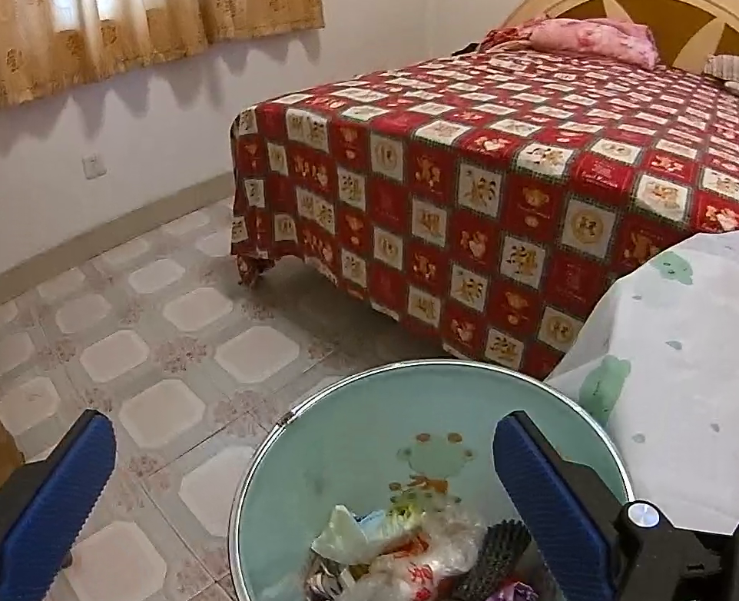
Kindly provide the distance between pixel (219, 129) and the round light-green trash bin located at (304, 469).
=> 1909 mm
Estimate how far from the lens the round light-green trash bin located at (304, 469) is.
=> 294 mm
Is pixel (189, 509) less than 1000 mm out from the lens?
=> yep
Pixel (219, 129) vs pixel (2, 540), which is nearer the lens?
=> pixel (2, 540)
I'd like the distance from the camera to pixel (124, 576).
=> 685 mm
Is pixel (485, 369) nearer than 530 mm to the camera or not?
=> yep
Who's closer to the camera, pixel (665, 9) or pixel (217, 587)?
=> pixel (217, 587)
